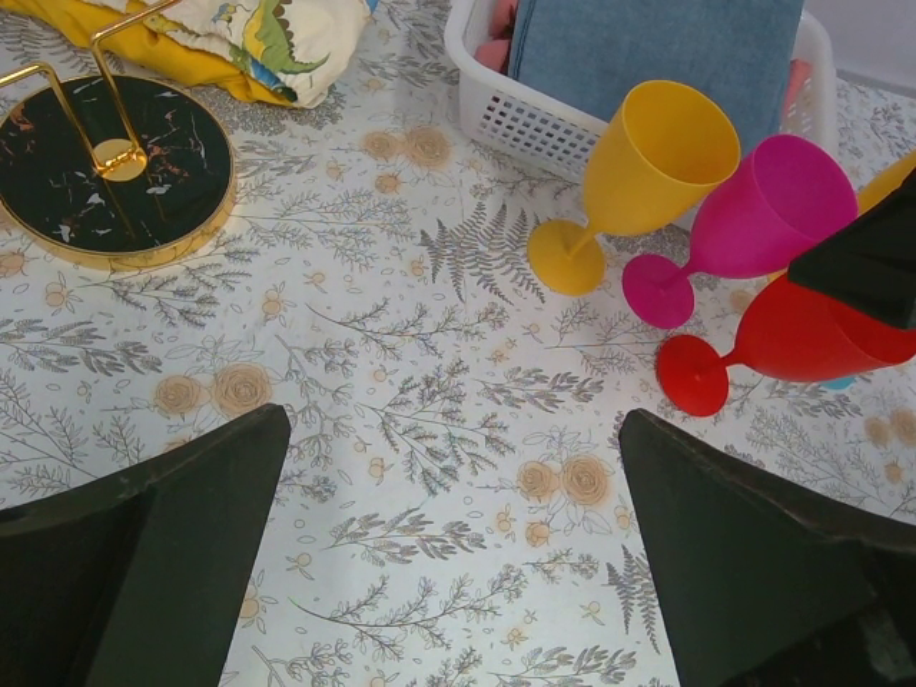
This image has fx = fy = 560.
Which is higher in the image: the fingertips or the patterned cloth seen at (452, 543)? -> The fingertips
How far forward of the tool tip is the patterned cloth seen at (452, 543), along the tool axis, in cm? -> 6.4 cm
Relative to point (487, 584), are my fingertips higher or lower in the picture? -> Higher
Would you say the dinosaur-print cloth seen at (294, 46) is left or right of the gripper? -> Left
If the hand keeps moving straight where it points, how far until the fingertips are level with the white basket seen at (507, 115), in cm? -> 34.9 cm
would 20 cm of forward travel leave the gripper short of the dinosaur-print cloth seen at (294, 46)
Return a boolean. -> True
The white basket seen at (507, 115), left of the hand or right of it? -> Right
